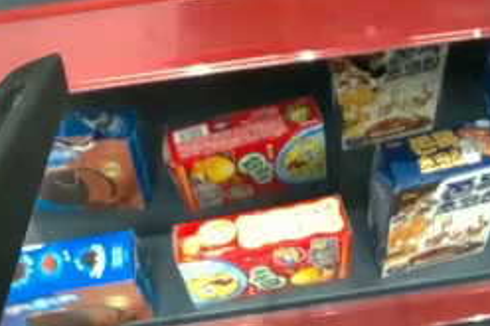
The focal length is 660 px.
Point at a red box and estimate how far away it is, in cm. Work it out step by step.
Location: (247, 153)
Edges: (173, 172), (322, 135)
Apparent size = √((322 − 173)² + (172 − 135)²) = 154 px
Physical size ≈ 14.0 cm
Distance from the camera = focal length × physical size ÷ apparent size = 660 × 14.0 ÷ 154 = 60.0 cm
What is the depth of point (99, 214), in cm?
62.9
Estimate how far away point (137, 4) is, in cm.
26.6
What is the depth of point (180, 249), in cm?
55.7
